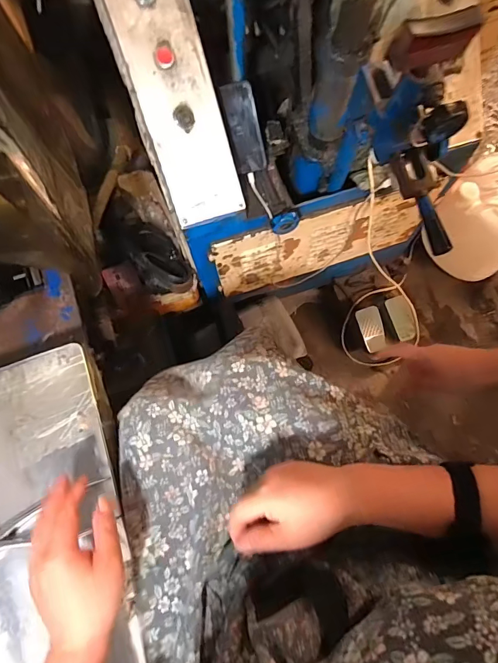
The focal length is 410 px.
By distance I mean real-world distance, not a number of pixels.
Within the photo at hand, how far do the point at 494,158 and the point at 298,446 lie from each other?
1.118m

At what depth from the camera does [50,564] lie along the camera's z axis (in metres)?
0.397

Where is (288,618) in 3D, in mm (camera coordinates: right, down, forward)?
(38, 261, 387)

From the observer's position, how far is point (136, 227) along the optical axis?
106.6 cm

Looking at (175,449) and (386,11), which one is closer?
(175,449)

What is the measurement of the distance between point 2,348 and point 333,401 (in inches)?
20.53

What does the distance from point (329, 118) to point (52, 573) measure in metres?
0.783

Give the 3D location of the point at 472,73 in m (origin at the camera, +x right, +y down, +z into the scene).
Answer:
(0.443, -0.511, 0.759)

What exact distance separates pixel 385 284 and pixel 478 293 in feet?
1.159

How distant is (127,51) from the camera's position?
0.662 meters

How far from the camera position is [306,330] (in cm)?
138.9

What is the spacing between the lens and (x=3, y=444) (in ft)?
1.831

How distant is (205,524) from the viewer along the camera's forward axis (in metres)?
0.460

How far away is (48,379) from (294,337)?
0.726 m

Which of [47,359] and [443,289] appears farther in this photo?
[443,289]

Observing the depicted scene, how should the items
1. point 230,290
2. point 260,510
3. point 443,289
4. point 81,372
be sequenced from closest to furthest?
point 260,510 < point 81,372 < point 230,290 < point 443,289

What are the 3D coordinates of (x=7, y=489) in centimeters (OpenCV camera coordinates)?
(-29.4, 19.2, 54.4)

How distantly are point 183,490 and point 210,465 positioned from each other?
0.133 ft

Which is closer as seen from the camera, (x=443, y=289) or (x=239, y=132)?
(x=239, y=132)

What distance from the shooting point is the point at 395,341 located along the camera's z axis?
4.235ft

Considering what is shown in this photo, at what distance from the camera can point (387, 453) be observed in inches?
18.18

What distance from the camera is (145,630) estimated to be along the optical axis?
452 millimetres

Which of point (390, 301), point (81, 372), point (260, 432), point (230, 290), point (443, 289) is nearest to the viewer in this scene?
point (260, 432)
